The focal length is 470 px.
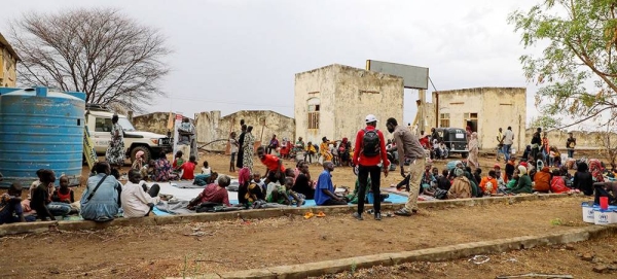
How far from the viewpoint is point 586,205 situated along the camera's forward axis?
7.30 m

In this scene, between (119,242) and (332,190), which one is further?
(332,190)

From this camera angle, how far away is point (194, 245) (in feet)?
17.3

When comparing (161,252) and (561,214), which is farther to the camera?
(561,214)

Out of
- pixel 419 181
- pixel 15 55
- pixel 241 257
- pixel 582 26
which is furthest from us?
pixel 15 55

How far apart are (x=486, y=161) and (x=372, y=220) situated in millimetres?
17910

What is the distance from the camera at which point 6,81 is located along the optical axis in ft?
63.7

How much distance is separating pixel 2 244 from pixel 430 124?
89.2 feet

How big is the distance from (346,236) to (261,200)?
2396 millimetres

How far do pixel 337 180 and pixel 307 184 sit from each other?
13.3 ft

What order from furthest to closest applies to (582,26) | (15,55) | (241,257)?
(15,55), (582,26), (241,257)

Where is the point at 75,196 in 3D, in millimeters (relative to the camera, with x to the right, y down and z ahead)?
(-4516, 1097, 9062)

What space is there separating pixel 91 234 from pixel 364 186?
3.76m

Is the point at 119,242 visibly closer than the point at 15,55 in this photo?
Yes

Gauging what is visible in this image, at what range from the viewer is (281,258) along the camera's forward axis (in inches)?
188

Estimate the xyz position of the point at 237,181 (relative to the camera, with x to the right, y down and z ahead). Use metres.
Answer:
(-1.81, 1.07, 11.86)

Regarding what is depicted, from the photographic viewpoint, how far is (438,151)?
71.6 ft

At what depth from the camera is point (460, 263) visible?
506 centimetres

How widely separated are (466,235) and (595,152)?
25.8m

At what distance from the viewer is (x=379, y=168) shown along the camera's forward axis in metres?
7.02

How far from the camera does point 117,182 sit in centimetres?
636

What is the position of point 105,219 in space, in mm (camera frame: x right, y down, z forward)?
(-2572, 1016, 5918)

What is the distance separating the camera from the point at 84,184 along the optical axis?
10633mm
